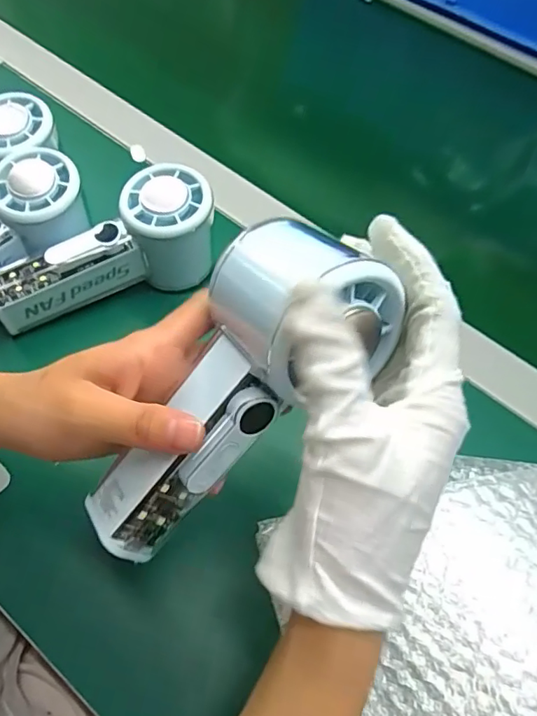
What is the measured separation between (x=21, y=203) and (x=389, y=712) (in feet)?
1.150

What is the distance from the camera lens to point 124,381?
0.688 ft

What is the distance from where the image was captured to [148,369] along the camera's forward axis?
212 mm

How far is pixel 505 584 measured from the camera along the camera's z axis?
0.261 meters

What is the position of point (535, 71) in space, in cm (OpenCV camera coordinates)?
(24.2, -25.2, 59.5)

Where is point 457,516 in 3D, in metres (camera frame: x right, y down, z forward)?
(0.098, 0.090, 0.283)

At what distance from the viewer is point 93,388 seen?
8.08 inches

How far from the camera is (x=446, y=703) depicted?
9.08 inches

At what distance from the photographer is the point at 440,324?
195 millimetres

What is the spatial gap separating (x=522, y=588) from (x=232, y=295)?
0.201 meters

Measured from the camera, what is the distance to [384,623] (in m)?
0.169

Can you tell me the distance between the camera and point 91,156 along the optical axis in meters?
0.461

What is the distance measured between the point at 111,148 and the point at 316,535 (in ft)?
1.310

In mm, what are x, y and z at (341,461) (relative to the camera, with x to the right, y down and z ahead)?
(22, 36, 168)

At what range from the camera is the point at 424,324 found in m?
0.197
